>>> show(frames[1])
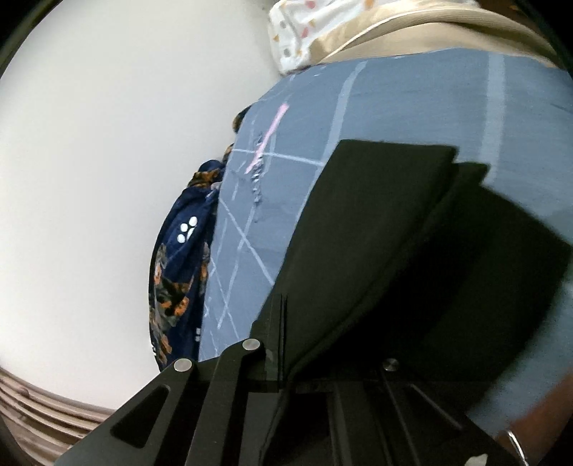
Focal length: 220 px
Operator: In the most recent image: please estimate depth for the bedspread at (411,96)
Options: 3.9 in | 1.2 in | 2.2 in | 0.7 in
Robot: 3.9 in
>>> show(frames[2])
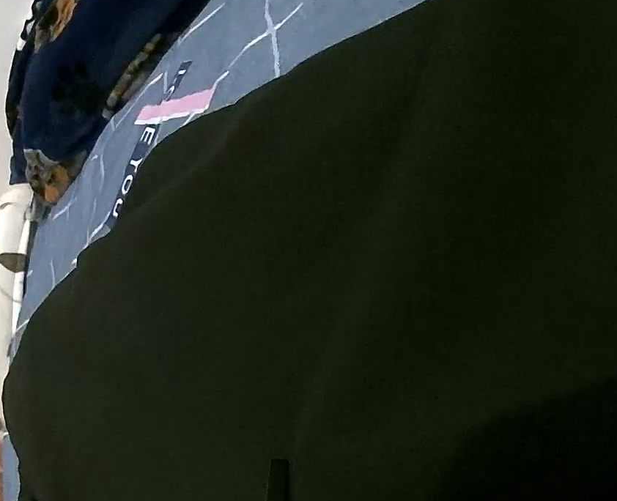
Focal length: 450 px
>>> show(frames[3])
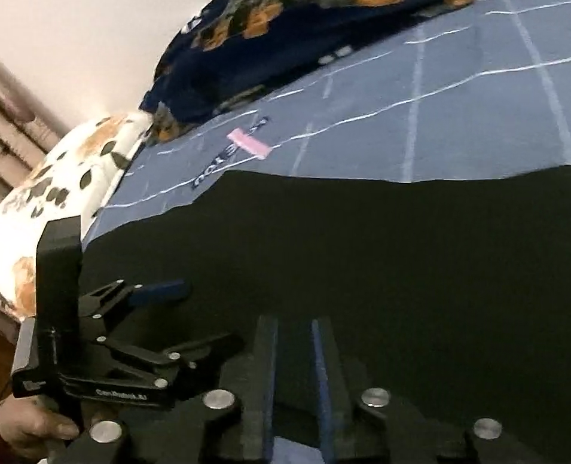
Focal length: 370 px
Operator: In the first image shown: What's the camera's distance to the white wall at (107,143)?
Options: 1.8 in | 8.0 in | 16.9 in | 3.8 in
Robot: 16.9 in
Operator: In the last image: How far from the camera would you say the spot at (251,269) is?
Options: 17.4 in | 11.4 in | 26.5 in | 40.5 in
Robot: 11.4 in
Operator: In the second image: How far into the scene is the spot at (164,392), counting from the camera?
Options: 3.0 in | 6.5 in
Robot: 6.5 in
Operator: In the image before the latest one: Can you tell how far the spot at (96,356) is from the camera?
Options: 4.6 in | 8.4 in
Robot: 8.4 in
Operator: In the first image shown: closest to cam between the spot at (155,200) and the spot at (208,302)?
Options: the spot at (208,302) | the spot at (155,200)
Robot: the spot at (208,302)
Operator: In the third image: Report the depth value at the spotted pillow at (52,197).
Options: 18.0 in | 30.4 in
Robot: 30.4 in
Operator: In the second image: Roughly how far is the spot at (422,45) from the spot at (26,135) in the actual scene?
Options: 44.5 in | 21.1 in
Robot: 21.1 in
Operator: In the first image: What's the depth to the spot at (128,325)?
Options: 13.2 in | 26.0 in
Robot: 26.0 in
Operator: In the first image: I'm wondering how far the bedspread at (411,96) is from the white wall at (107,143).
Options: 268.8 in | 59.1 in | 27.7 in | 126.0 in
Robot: 27.7 in
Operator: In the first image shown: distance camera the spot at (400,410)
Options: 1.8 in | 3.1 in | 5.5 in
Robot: 1.8 in
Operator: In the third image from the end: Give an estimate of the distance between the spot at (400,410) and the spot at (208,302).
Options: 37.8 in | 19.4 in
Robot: 19.4 in
